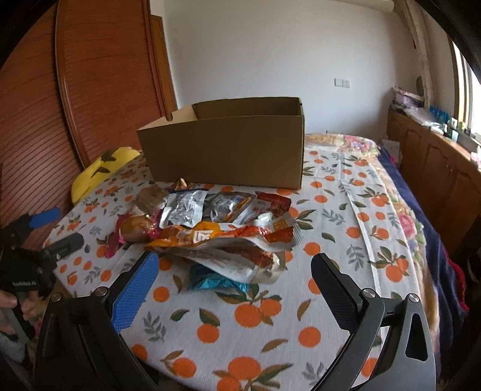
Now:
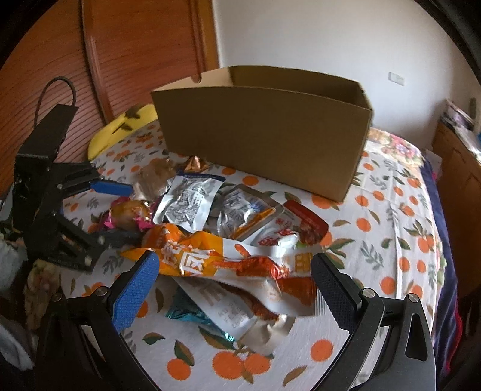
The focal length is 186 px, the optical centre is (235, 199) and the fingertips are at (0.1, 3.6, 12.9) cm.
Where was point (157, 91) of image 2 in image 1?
[141, 130]
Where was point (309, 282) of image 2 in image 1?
[286, 230]
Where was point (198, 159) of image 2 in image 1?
[183, 180]
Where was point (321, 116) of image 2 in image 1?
[269, 129]
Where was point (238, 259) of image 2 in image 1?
[233, 230]
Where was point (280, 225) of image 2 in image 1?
[257, 211]
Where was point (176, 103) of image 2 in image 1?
[157, 138]
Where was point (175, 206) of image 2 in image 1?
[176, 212]
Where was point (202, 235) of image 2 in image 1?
[203, 224]
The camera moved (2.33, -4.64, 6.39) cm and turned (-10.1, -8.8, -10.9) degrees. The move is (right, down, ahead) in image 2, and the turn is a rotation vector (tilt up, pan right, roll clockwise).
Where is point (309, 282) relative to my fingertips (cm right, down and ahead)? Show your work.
Match in image 1: (286, 230)
Lens distortion: too large to triangulate
Estimated depth ≈ 11.3 cm
Right of the camera ≈ 5.2 cm
Down from the camera ≈ 5.8 cm
Offset = (right, down, depth) - fingertips = (5.2, 5.8, 11.3) - (0.1, 3.6, 12.9) = (5.1, 2.2, -1.6) cm
Between the fingers? no
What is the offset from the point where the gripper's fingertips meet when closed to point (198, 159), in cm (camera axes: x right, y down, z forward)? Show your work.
Match in image 1: (183, 180)
Lens distortion: small
Corrected for the turn = (183, 180) rotated by (10.1, 8.8, 10.9) degrees = (219, 140)
Shift in x = 219 - 198 = 21 px
Pixels from centre = 219 - 235 = -16 px
Depth = (focal length · move right - pixels from centre · move ahead) / shift = (186 · 2.33 - (-16) · 6.39) / 21 = (433.38 - (-102.24)) / 21 = 535.62 / 21 = 25.5 cm
Right of the camera ≈ -5.2 cm
Down from the camera ≈ -5.6 cm
Offset = (right, down, depth) - fingertips = (-5.2, -5.6, 25.5) - (0.1, 3.6, 12.9) = (-5.3, -9.2, 12.6) cm
Between the fingers? no
